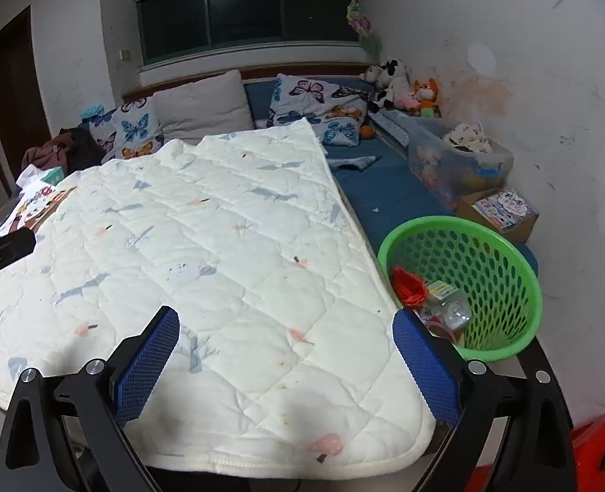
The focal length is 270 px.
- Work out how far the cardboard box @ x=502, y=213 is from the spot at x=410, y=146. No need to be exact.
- 53cm
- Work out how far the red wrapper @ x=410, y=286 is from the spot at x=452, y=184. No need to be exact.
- 65cm
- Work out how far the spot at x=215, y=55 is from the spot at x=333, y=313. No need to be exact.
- 248cm
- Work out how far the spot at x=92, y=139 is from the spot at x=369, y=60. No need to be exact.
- 231cm
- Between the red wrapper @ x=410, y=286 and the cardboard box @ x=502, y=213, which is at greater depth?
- The cardboard box
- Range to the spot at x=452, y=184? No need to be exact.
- 87cm
